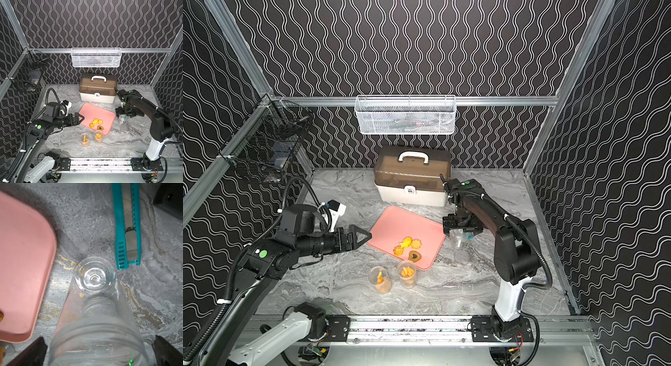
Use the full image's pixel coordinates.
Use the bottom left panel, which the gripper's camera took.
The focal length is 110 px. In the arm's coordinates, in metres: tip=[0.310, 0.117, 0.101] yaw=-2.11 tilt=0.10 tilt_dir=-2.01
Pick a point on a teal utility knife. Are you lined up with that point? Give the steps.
Teal utility knife: at (127, 226)
Spot straight below the gripper: (96, 287)
Error right in the image ≈ 0.039 m
Error up in the image ≈ 0.084 m
Image right, in the arm's axes = (cos(yaw), sin(yaw)) = (cos(-2.11), sin(-2.11)) = (-0.513, -0.858)
Image up, in the arm's axes = (-sin(yaw), cos(yaw)) = (0.858, -0.513)
Move = error right × image right + error up × image up = 0.039 × (-0.513, -0.858) + 0.084 × (0.858, -0.513) = (0.052, -0.077) m
Target = tip + move = (0.310, 0.117) + (0.052, -0.077) = (0.362, 0.040) m
Distance to move = √(0.052² + (-0.077)²) = 0.093 m
Lined up (within 0.02 m)? 0.093 ≥ 0.02, so no
